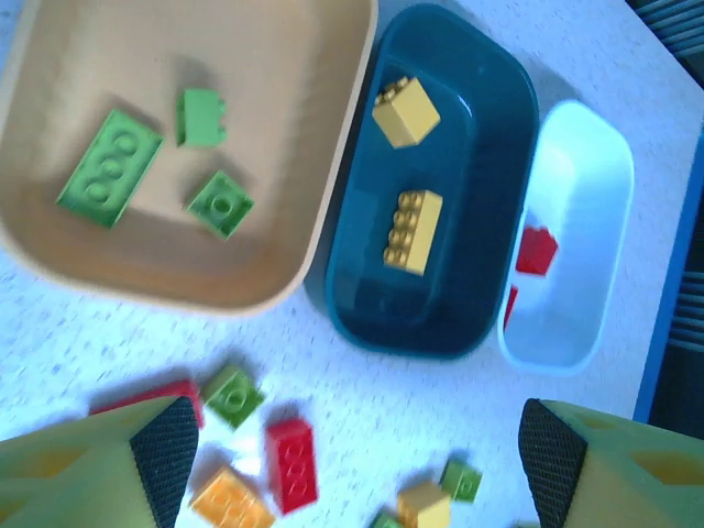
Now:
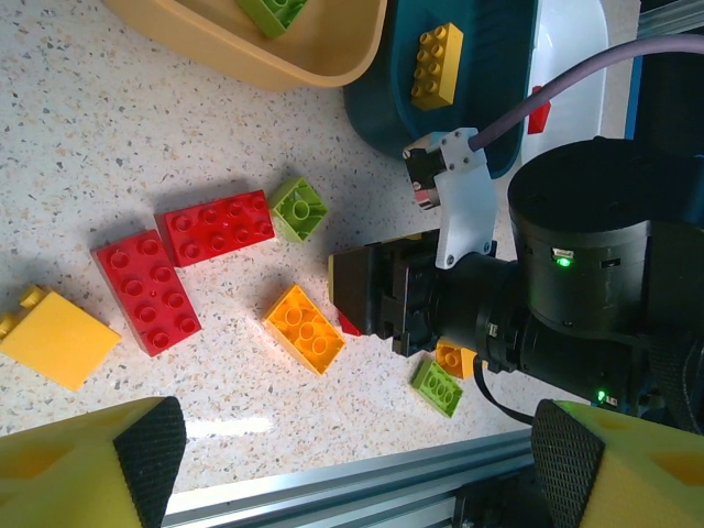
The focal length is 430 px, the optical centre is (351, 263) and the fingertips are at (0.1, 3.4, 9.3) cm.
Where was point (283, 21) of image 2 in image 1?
[226, 228]
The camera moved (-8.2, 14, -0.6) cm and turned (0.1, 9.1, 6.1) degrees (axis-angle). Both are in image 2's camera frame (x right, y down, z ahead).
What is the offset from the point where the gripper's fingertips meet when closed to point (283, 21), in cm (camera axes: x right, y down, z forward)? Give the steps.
Match in image 1: (226, 228)
Lens distortion: small
Without the rotation = (226, 228) rotated by (-0.1, -9.1, -6.1) degrees = (145, 245)
Shift in y = 245 - 21 = 224 px
Pixels from centre = 245 - 263 = -18 px
Depth = (focal length · move down - pixels from centre · move ahead) / shift = (430 · 14 - (-18) · (-0.6)) / 224 = (6020 - 10.8) / 224 = 6009.2 / 224 = 26.8 cm
Right of the camera ≈ -4.3 cm
Down from the camera ≈ -15.3 cm
Offset = (right, down, depth) - fingertips = (-4.3, -15.3, 26.8) - (0.1, 3.4, 9.3) = (-4.4, -18.7, 17.5) cm
Would closing now pinch that exact spot? no
